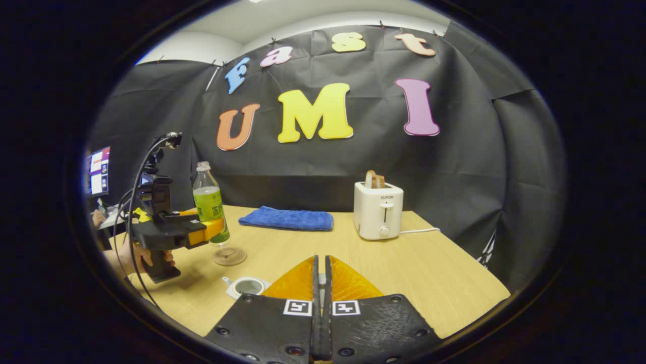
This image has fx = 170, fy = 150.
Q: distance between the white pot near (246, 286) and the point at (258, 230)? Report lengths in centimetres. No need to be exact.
Straight line: 35 centimeters.
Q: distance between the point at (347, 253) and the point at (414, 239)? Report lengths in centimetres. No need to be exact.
Straight line: 21 centimeters.
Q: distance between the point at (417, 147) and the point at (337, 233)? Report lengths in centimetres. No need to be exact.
Straight line: 47 centimeters.
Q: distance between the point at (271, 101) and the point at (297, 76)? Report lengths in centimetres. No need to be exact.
Straight line: 21 centimeters.
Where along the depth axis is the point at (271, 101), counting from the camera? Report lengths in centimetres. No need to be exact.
Roughly 70 centimeters from the viewpoint.
